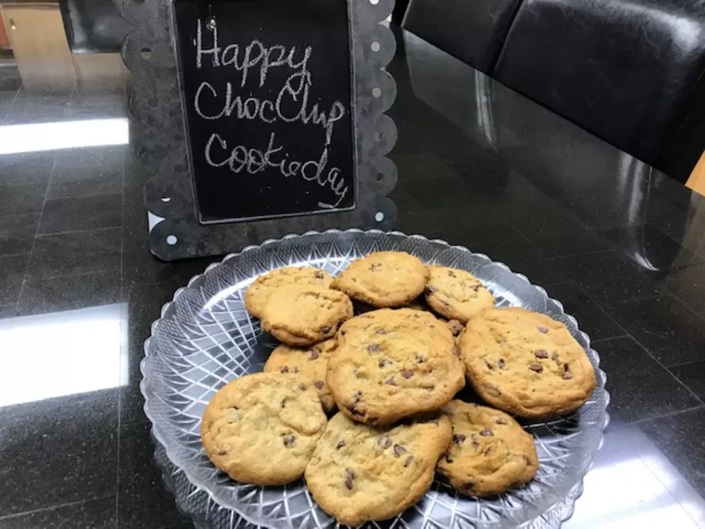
* **the chocolate chip cookie located at (393, 365) real width:** 8.3 cm.
* **the chocolate chip cookie located at (393, 365) camera depth:** 56.5 cm.
